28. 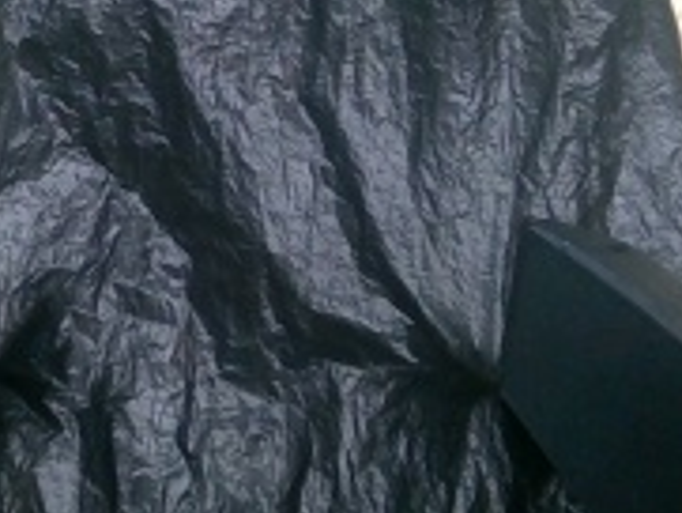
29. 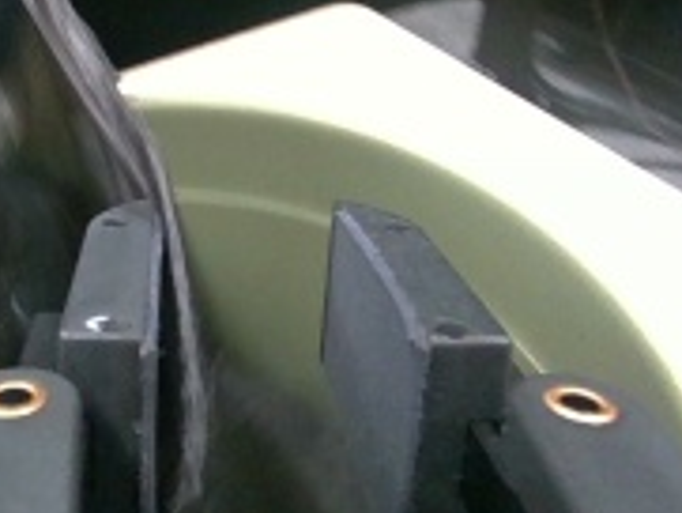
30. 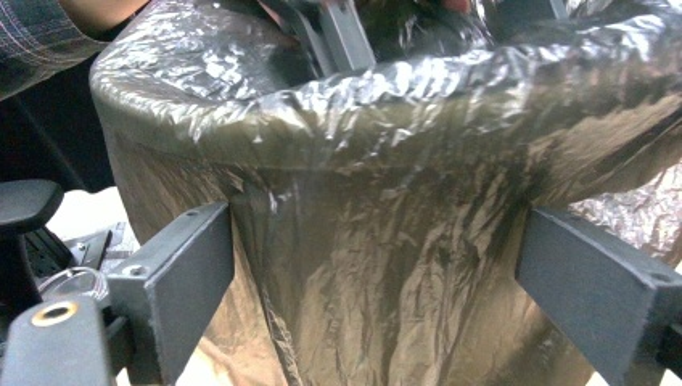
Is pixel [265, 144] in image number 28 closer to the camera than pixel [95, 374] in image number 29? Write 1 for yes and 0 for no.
0
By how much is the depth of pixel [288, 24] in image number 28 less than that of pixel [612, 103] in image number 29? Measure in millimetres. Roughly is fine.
1621 mm.
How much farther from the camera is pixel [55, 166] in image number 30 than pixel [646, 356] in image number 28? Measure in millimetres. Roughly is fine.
1102 mm.
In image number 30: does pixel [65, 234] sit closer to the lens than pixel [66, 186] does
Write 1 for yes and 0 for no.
0
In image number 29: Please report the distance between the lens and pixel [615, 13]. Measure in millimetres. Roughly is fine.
1640 mm.
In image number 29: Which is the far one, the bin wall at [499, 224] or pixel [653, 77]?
Pixel [653, 77].
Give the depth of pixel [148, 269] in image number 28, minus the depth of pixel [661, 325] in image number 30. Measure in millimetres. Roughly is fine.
32 mm.
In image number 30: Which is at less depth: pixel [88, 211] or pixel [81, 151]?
Pixel [81, 151].
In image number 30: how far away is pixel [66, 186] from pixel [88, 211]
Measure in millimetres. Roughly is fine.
357 mm.
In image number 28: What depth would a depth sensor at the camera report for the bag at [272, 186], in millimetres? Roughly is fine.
120 mm.
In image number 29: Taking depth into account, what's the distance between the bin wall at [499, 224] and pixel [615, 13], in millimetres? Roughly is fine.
1584 mm.
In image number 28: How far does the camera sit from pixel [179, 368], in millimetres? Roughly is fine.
104 mm.
